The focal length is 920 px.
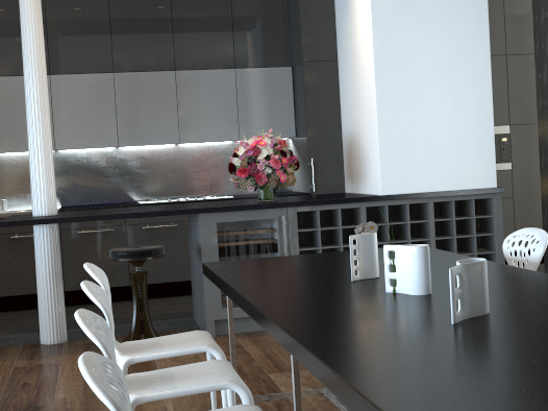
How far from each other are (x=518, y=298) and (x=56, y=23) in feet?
22.6

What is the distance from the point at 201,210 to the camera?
6.59 meters

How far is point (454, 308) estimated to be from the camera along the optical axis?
2.70m

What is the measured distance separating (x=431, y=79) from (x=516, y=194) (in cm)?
303

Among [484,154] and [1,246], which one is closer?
[484,154]

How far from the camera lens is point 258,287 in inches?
148

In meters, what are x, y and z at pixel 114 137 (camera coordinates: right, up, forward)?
(-1.56, 0.67, 9.09)

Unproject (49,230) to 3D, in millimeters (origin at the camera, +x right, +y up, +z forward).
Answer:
(-1628, -178, 6789)

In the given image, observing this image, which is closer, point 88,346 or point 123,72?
point 88,346

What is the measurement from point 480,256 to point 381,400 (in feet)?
18.5

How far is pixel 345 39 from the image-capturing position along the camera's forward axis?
24.6ft

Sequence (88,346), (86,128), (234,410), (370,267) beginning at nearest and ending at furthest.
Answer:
(234,410)
(370,267)
(88,346)
(86,128)

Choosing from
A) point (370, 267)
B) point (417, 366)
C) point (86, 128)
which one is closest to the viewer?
point (417, 366)

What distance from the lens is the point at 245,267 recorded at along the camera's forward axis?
4.49 metres

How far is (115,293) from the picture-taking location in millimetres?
8750

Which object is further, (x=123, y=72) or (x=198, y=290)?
(x=123, y=72)

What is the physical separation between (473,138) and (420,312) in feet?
14.0

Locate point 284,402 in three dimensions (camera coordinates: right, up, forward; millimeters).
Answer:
(57, -1009, 4757)

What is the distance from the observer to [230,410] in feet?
9.74

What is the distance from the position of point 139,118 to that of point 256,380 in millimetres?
4446

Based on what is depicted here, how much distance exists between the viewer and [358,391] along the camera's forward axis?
2.00 meters

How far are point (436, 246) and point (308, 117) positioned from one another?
230cm

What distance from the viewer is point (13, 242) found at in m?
8.54
